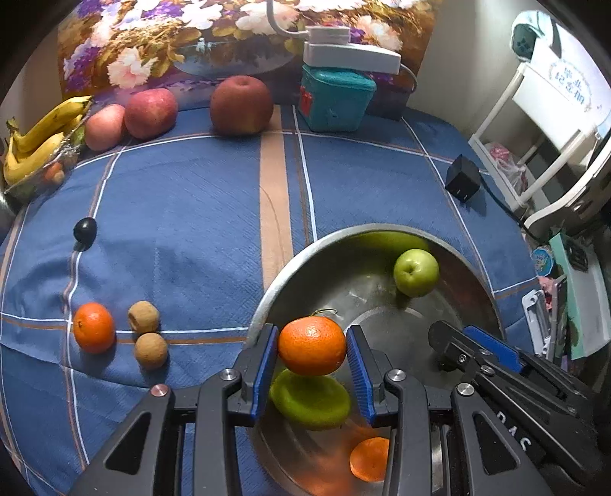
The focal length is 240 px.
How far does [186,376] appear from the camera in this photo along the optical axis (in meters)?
0.139

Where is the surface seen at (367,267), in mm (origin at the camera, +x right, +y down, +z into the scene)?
(49, -1, 191)

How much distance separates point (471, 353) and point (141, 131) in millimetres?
386

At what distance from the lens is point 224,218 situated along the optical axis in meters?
0.188

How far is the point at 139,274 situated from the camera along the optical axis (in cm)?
15.9

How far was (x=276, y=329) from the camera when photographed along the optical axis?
113 millimetres

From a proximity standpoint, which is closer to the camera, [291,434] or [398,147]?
[291,434]

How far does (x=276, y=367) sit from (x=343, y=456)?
0.302 feet

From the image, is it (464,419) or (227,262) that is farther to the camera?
(227,262)

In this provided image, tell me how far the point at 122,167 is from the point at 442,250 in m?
0.361

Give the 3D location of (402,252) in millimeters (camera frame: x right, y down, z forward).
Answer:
(80, -14, 190)

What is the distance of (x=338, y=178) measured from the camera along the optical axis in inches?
9.11

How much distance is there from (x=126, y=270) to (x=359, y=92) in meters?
0.307

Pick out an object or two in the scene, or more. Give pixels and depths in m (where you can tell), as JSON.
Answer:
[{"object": "small dark fruit", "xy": [85, 228]}, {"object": "steel bowl", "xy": [343, 232], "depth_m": 0.170}, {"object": "black adapter", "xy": [462, 177], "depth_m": 0.243}, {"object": "green fruit", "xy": [309, 399], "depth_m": 0.120}, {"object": "teal box", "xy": [334, 99], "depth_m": 0.223}]

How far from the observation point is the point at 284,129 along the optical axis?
25.8 cm

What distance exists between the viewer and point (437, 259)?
0.629 feet

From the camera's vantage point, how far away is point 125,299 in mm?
149
